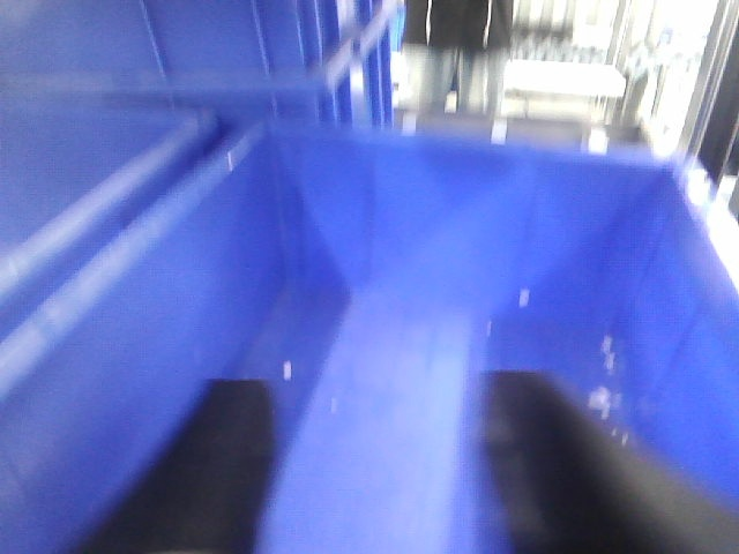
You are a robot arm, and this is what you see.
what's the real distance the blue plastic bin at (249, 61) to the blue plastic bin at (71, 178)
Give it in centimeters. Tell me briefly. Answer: I get 21.3 cm.
